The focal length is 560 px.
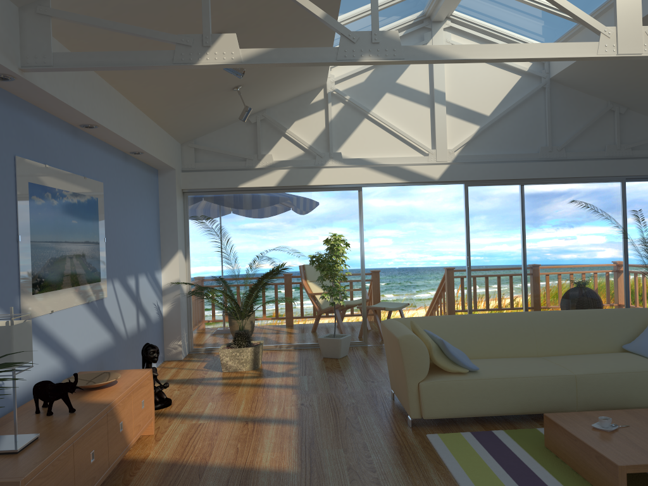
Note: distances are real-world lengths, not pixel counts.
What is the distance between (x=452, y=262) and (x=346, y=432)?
10.1m

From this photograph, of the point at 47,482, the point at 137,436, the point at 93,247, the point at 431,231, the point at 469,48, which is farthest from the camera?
the point at 431,231

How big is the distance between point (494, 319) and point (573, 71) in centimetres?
369

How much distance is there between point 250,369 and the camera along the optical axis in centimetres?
580

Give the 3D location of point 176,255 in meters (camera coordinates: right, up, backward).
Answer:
(-1.70, -0.14, -6.47)

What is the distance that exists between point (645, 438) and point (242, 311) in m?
3.91

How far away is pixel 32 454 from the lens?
7.67 feet

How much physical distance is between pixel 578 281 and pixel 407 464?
4755 mm

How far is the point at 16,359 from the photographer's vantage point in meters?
2.37

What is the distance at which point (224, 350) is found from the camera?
573 centimetres

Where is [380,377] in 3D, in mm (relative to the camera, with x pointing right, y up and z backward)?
(530, -1274, -5316)

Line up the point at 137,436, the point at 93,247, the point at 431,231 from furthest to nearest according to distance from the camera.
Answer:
the point at 431,231, the point at 93,247, the point at 137,436

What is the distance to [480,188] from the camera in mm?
7009

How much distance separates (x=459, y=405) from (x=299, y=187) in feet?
12.3

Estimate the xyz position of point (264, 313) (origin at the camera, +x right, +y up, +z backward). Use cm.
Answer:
(-74, -87, -694)

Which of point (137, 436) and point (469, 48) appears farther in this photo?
point (137, 436)

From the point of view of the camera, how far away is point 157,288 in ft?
20.5

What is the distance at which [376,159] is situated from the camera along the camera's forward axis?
6925 mm

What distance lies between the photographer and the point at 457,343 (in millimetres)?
4466

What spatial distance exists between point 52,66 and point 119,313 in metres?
2.57

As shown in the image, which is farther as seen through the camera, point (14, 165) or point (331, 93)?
point (331, 93)

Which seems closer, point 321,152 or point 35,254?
point 35,254

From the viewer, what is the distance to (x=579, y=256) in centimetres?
706
